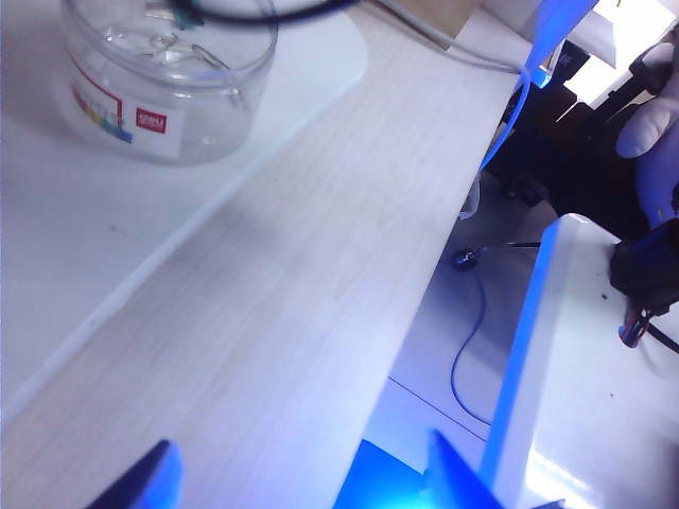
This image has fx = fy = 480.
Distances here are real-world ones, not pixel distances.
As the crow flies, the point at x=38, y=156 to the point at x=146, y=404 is 13.8 centimetres.
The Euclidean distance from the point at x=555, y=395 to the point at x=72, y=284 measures 32.4 centimetres.
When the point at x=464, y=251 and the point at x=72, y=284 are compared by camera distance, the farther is the point at x=464, y=251.
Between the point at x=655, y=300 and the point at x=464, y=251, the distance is 105.7 centimetres.
